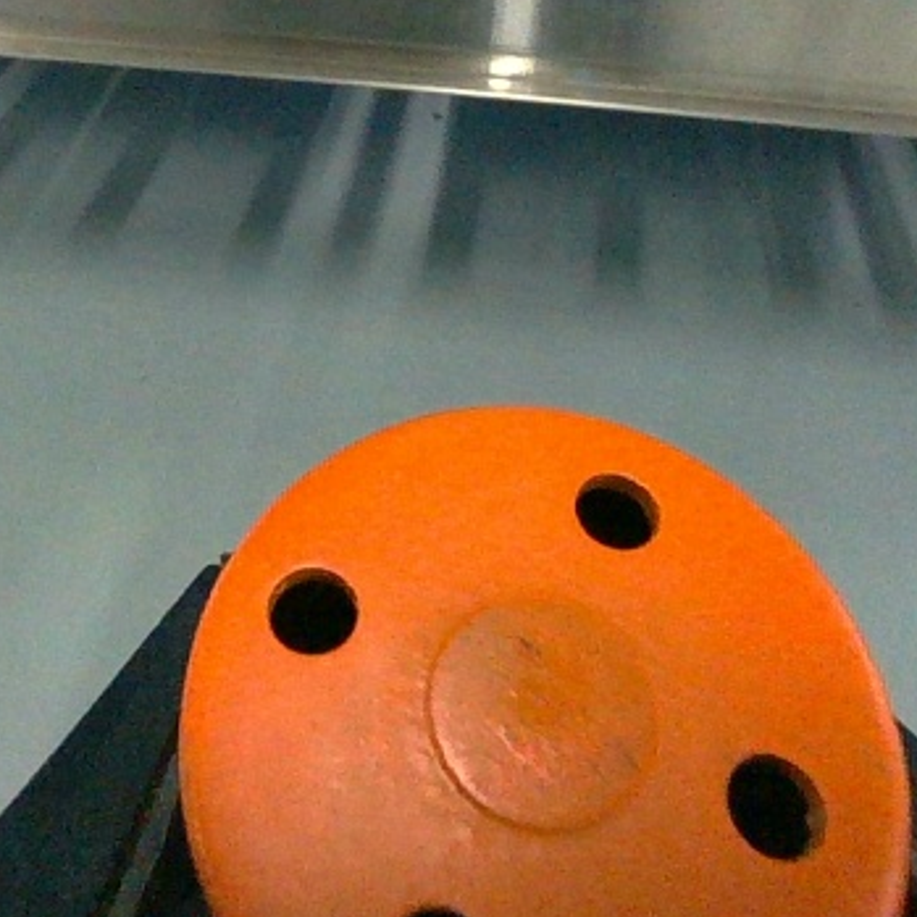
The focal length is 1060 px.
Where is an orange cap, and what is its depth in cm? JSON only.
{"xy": [529, 697], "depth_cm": 6.6}
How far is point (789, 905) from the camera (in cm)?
6.4
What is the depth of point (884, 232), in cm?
105.1
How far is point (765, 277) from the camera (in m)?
1.008
